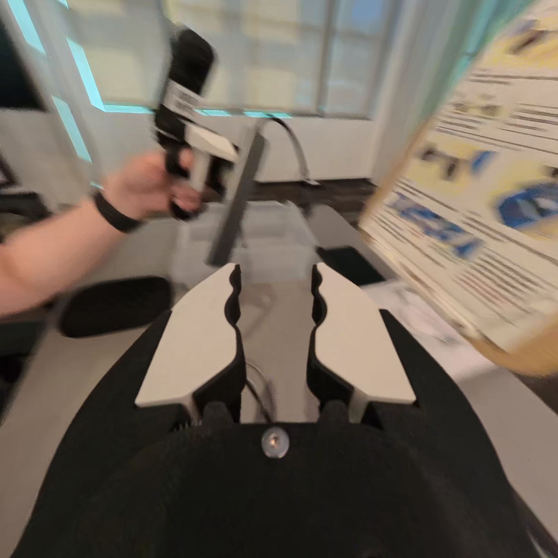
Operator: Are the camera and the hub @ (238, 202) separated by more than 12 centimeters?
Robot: Yes
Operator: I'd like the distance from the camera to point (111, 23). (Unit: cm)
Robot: 184.9 centimeters
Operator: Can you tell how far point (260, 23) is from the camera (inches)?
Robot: 83.9 inches
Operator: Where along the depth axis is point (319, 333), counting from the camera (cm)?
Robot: 8.2 centimeters
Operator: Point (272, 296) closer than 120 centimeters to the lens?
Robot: Yes
